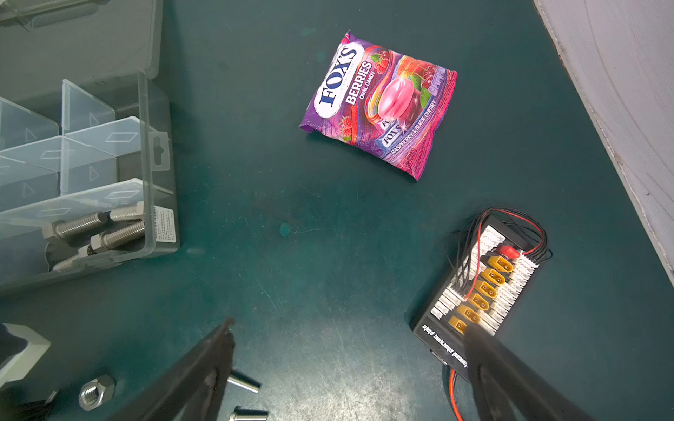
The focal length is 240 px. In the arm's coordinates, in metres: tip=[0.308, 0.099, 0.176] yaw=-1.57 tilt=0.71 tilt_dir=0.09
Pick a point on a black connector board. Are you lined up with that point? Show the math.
Black connector board: at (441, 336)
Where the gripper would land if it went straight down: (357, 293)
Gap right in the picture ≈ 0.080 m
Gap up in the picture ≈ -0.034 m
Picture right, in the arm's axes = (cos(yaw), sin(yaw)) = (cos(-1.57), sin(-1.57)) = (0.001, -1.000)
Picture up, in the arm's axes = (-sin(yaw), cos(yaw)) = (1.000, 0.001)
Move = gap right * picture right + gap up * picture up = 0.080 * (0.001, -1.000) + (-0.034) * (1.000, 0.001) = (-0.034, -0.080) m
New position = tip + move = (0.308, 0.099) + (-0.034, -0.080) = (0.274, 0.019) m
Length of the move = sqrt((-0.034)^2 + (-0.080)^2) = 0.087 m
Lined up (within 0.02 m)? 0.087 >= 0.02, so no
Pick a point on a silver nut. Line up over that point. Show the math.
Silver nut: at (97, 392)
Where the gripper would land if it went straight down: (357, 293)
Gap right in the picture ≈ -0.257 m
Gap up in the picture ≈ -0.086 m
Picture right, in the arm's axes = (cos(yaw), sin(yaw)) = (cos(-1.57), sin(-1.57)) = (0.001, -1.000)
Picture up, in the arm's axes = (-sin(yaw), cos(yaw)) = (1.000, 0.001)
Move = gap right * picture right + gap up * picture up = -0.257 * (0.001, -1.000) + (-0.086) * (1.000, 0.001) = (-0.086, 0.257) m
New position = tip + move = (0.308, 0.099) + (-0.086, 0.257) = (0.222, 0.356) m
Length of the move = sqrt((-0.086)^2 + 0.257^2) = 0.271 m
Lined up before the move (within 0.02 m)? 0.271 >= 0.02, so no
